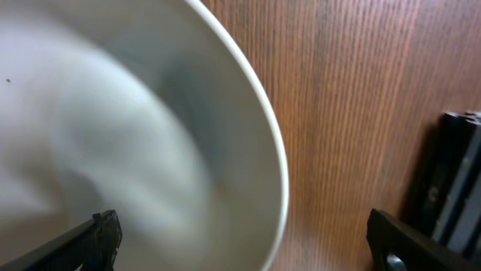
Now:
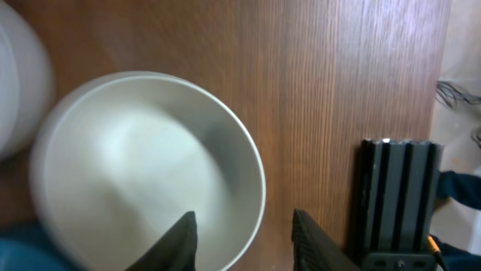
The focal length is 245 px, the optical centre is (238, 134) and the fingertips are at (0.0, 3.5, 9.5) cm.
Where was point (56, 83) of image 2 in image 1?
out of view
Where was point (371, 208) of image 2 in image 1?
[444, 218]
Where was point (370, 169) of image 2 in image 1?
[457, 164]
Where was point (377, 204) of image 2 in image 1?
[454, 212]
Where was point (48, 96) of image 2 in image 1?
out of view
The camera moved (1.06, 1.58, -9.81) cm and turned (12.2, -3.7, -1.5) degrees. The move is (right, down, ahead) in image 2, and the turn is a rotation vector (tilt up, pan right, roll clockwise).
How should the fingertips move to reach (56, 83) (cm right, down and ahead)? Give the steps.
Same point in image 1: out of view, so can't triangulate
Depth by eye ≈ 23.0 cm
Right of the camera ≈ -17.3 cm
Down from the camera ≈ -4.8 cm
From the fingertips = (right, down, depth) − fingertips = (-17.3, -4.8, 23.0) − (0.0, 3.5, 9.5) = (-17.3, -8.3, 13.5) cm
Between the fingers? no
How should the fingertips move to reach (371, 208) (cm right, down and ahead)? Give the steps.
Same point in image 1: (444, 218)
Lens distortion: small
Without the rotation = (444, 218) rotated by (-12.2, 3.7, 1.5) degrees = (495, 297)
Disparity in x = 495 − 371 = 124 px
Pixels from centre = 495 − 238 = 257 px
Depth = (focal length × move right − pixels from centre × move ahead) ÷ disparity = (245 × 1.06 − 257 × (-9.81)) ÷ 124 = (259.7 − (-2521.17)) ÷ 124 = 2780.87 ÷ 124 = 22.4 cm
Right of the camera = (x − centre x) × depth ÷ focal length = (371 − 238) × 22.4 ÷ 245 = 12.2 cm
Down from the camera = (y − centre y) × depth ÷ focal length = (208 − 134) × 22.4 ÷ 245 = 6.8 cm
From the fingertips = (right, down, depth) − fingertips = (12.2, 6.8, 22.4) − (0.0, 3.5, 9.5) = (12.2, 3.3, 12.9) cm
Between the fingers? no
